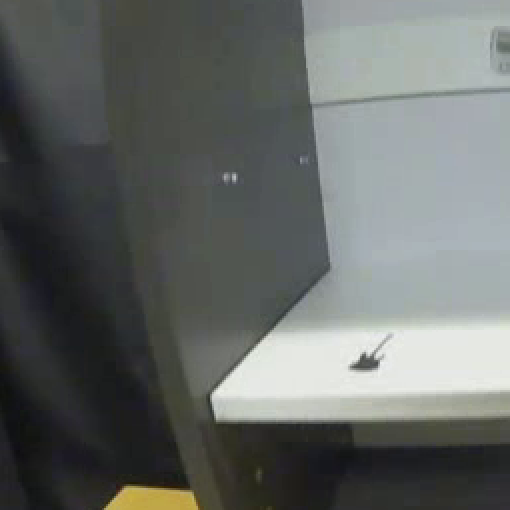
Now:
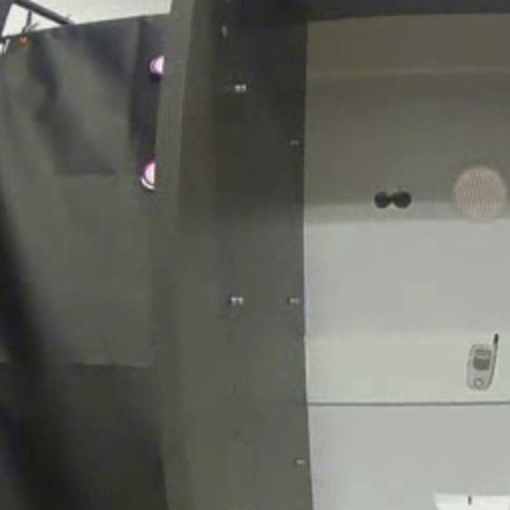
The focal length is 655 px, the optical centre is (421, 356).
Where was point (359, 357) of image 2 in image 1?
[366, 50]
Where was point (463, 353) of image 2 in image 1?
[483, 37]
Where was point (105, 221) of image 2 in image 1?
[94, 10]
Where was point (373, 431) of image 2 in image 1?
[387, 127]
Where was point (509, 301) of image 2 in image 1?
out of view
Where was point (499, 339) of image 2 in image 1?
out of view
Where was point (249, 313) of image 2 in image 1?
out of view
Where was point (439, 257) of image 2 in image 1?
out of view
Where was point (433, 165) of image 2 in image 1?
out of view
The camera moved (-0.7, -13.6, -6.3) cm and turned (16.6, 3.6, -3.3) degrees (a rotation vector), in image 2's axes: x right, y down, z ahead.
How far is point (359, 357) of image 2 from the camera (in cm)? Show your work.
Match in image 1: (366, 50)
Lens distortion: too large to triangulate
Depth by eye ~ 60.1 cm
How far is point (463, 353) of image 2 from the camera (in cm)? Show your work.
Match in image 1: (483, 37)
Lens distortion: too large to triangulate
Depth by eye ~ 59.9 cm
